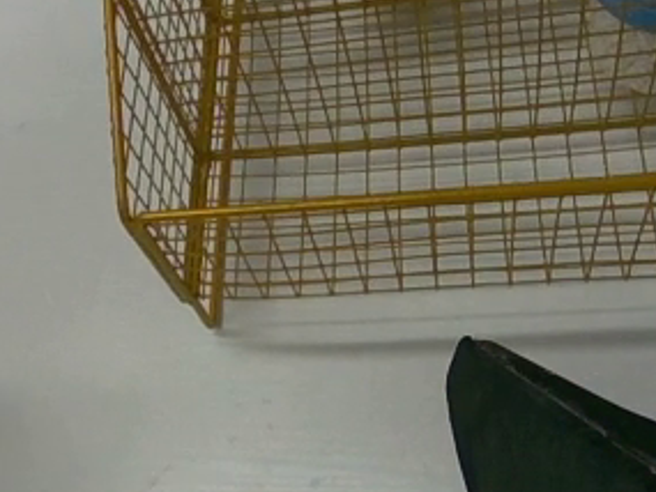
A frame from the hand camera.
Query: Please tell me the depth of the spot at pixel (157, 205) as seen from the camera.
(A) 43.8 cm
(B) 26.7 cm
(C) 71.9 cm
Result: A
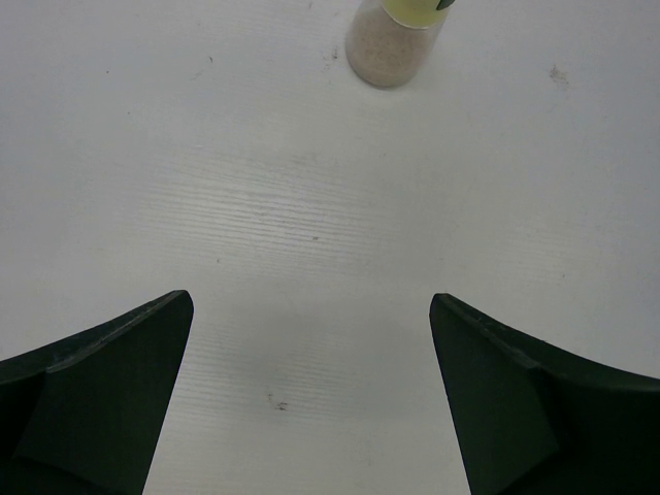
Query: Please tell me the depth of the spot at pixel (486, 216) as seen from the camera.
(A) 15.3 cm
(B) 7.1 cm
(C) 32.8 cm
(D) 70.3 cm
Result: C
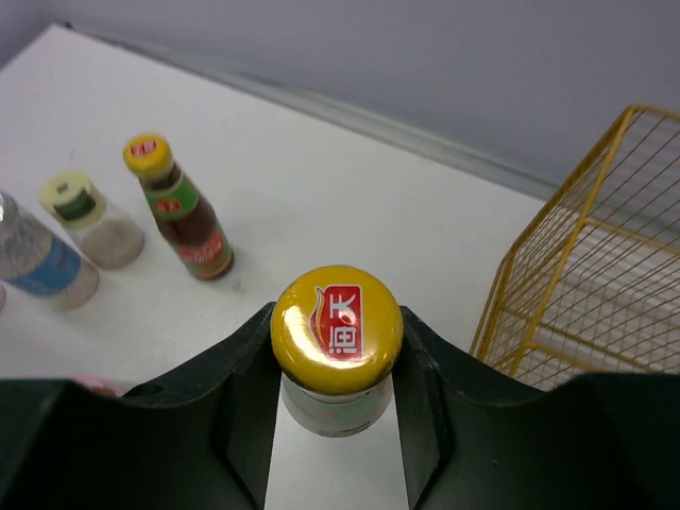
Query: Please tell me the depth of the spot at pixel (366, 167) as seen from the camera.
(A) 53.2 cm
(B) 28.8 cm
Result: A
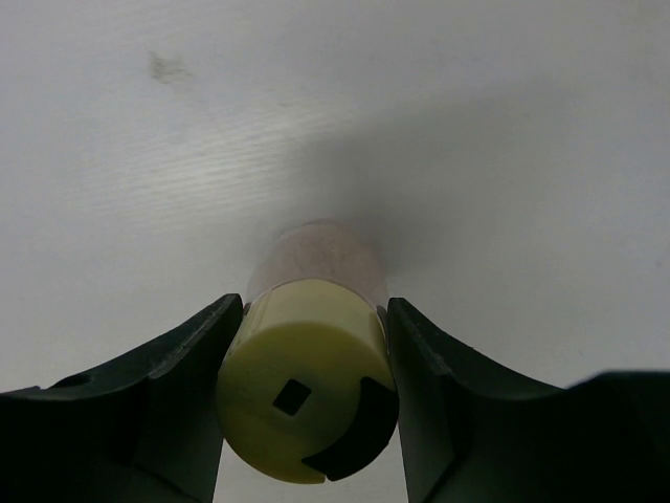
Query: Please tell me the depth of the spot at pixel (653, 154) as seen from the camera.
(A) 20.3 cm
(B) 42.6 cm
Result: A
